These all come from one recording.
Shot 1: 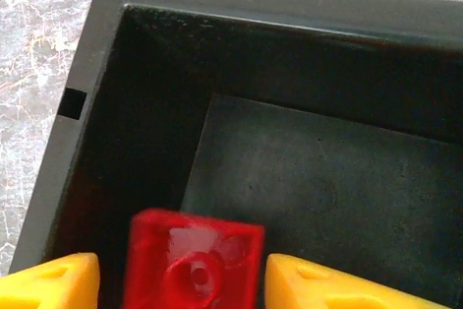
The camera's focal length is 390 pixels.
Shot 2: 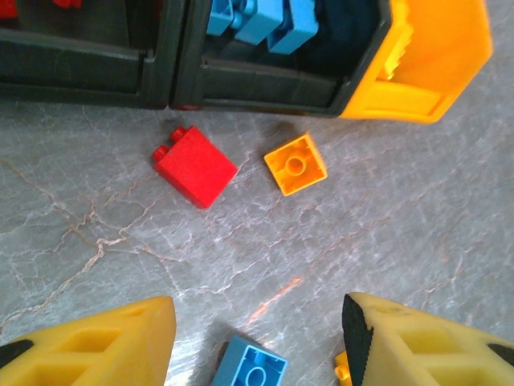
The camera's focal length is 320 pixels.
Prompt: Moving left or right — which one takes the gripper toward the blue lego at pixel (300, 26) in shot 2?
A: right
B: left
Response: A

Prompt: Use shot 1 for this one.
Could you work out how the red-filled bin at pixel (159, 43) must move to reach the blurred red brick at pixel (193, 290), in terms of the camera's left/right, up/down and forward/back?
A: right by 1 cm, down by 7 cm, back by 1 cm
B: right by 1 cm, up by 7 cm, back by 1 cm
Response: A

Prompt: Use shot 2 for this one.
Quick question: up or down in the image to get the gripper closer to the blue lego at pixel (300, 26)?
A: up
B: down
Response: A

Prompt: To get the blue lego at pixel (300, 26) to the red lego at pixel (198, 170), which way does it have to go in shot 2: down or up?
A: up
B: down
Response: B

